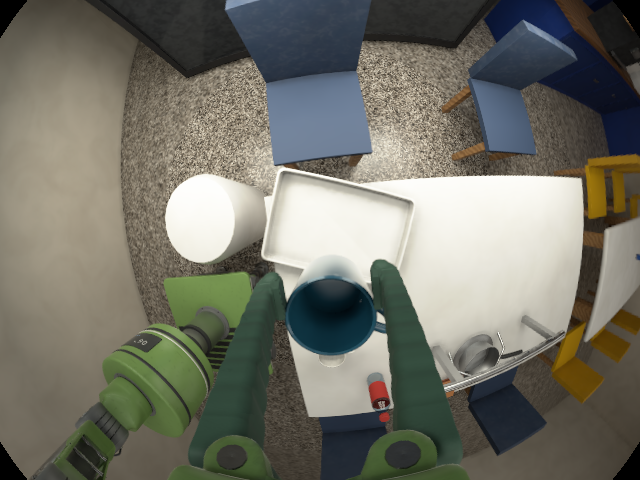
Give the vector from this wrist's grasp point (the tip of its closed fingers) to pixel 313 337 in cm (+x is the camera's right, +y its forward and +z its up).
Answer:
(-1.5, 0.8, -6.1)

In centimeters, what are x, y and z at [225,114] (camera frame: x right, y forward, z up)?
(-66.8, 134.8, 88.6)

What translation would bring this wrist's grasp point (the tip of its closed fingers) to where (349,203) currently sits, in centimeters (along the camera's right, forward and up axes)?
(8.1, 44.8, 15.7)

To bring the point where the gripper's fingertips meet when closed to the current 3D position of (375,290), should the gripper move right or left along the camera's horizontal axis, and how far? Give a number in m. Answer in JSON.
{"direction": "right", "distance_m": 0.040}

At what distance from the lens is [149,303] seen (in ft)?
5.22

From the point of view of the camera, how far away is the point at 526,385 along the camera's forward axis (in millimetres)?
1617

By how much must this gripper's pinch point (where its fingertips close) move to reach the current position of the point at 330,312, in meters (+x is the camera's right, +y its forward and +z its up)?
(0.007, 0.074, -0.053)

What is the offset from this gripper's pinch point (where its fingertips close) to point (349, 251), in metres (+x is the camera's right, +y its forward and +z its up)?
(0.083, 0.468, 0.012)

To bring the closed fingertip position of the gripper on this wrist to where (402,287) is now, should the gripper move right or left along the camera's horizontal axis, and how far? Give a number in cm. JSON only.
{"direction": "right", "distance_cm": 5.3}

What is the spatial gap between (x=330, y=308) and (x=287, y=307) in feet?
0.35

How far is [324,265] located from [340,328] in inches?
3.32

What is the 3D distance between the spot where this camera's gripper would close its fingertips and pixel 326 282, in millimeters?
68

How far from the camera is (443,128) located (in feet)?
4.28

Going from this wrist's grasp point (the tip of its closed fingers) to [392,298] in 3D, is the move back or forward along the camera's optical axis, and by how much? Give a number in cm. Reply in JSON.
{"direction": "back", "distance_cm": 8.6}

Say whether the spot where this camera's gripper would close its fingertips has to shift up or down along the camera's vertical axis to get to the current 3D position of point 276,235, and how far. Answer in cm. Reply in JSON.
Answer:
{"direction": "up", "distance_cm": 6.1}

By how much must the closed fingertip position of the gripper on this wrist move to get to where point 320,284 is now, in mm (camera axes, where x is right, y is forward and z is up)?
(-7, 68, -12)

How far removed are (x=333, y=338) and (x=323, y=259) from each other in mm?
93

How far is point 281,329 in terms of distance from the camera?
1.55 metres

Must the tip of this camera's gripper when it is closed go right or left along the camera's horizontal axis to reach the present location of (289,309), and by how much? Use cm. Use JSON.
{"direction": "left", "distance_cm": 3.7}

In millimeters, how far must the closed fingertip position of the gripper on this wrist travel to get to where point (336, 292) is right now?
74
